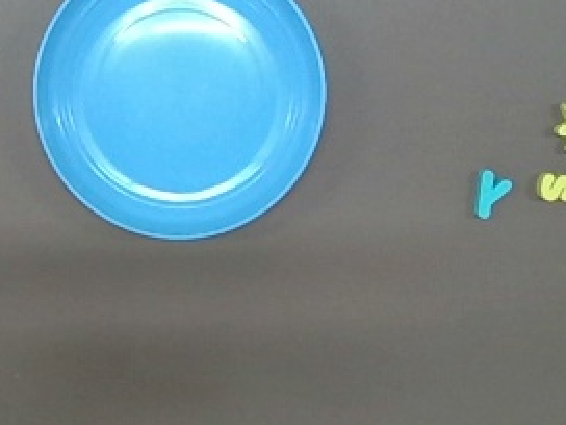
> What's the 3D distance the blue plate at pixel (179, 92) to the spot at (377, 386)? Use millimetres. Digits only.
262
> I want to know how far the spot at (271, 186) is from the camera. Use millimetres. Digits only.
562
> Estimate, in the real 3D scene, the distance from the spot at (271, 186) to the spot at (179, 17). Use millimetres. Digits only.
132
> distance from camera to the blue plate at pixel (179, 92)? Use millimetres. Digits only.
552
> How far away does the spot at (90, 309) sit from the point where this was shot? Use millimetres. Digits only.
580
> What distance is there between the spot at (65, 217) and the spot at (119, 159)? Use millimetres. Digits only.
59
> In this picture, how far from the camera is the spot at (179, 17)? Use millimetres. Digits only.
542
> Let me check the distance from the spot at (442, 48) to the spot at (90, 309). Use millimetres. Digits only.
312
